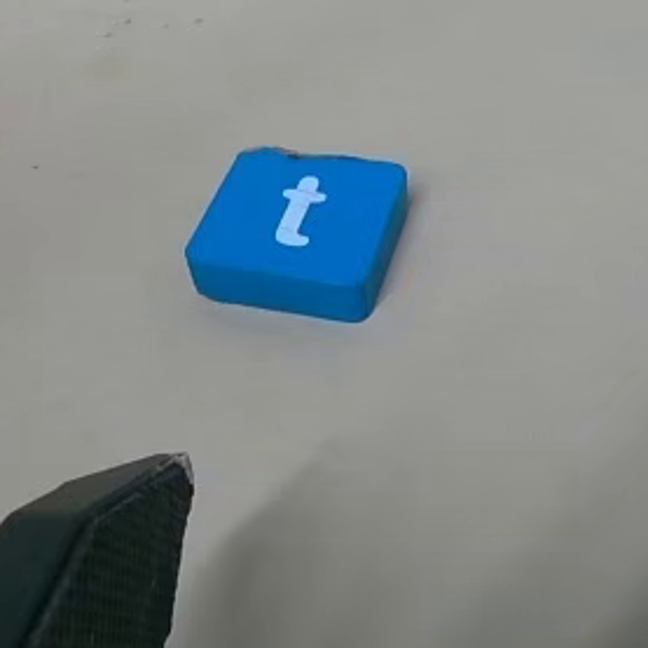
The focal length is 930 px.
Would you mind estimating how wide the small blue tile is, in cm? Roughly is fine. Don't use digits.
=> Three centimetres
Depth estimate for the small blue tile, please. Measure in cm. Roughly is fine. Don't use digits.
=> Fourteen centimetres
